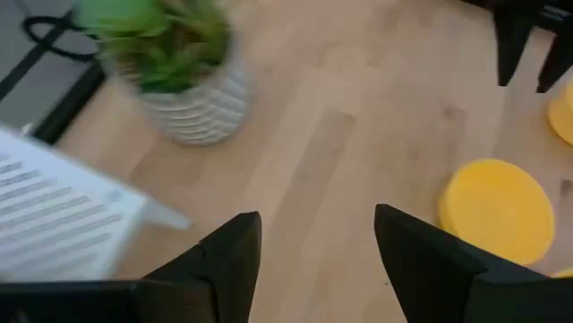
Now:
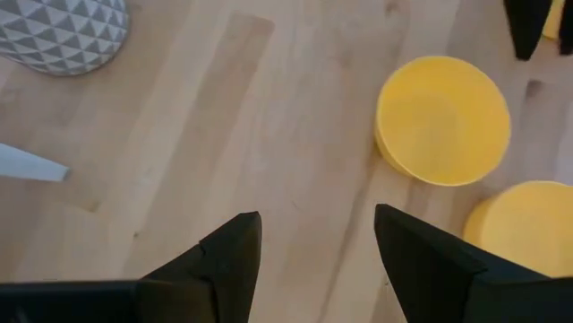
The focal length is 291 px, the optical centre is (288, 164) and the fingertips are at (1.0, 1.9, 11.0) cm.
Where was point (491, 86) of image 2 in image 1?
[537, 187]
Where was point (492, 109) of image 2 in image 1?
[538, 204]
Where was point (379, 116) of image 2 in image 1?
[448, 201]
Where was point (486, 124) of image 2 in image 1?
[533, 215]
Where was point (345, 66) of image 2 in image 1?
[412, 158]
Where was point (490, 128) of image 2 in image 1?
[537, 220]
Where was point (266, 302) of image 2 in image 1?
out of view
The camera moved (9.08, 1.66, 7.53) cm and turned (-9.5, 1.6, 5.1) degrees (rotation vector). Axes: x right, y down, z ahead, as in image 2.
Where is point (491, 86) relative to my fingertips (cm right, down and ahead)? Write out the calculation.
Same point in image 1: (537, 187)
Lens distortion: small
Corrected for the turn = (537, 187) rotated by (9.5, -1.6, -5.1) degrees = (524, 117)
Parallax in x = 524 - 491 = 33 px
Pixels from centre = 524 - 288 = 236 px
Depth = (focal length * move right - pixels from centre * move ahead) / parallax = (291 * 9.08 - 236 * 7.53) / 33 = (2642.28 - 1777.08) / 33 = 865.2 / 33 = 26.2 cm
Right of the camera ≈ 18.6 cm
Down from the camera ≈ -7.1 cm
Offset = (right, down, depth) - fingertips = (18.6, -7.1, 26.2) - (1.0, 1.9, 11.0) = (17.6, -9.0, 15.2) cm
Between the fingers? no
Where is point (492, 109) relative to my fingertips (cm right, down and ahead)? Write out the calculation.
Same point in image 1: (538, 204)
Lens distortion: small
Corrected for the turn = (538, 204) rotated by (9.5, -1.6, -5.1) degrees = (524, 134)
Parallax in x = 524 - 492 = 32 px
Pixels from centre = 524 - 288 = 236 px
Depth = (focal length * move right - pixels from centre * move ahead) / parallax = (291 * 9.08 - 236 * 7.53) / 32 = (2642.28 - 1777.08) / 32 = 865.2 / 32 = 27.0 cm
Right of the camera ≈ 19.2 cm
Down from the camera ≈ -5.2 cm
Offset = (right, down, depth) - fingertips = (19.2, -5.2, 27.0) - (1.0, 1.9, 11.0) = (18.2, -7.1, 16.0) cm
Between the fingers? no
